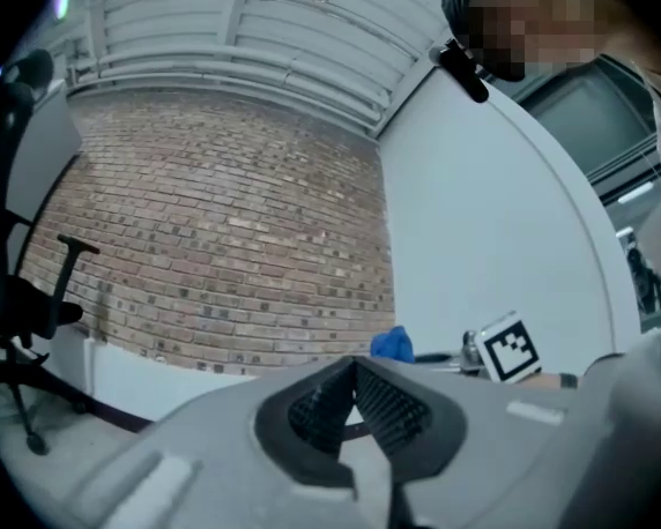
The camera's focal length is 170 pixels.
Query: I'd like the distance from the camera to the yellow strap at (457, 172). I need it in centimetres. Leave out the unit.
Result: not in frame
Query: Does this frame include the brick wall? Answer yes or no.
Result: yes
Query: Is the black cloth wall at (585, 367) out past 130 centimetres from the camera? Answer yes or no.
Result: not visible
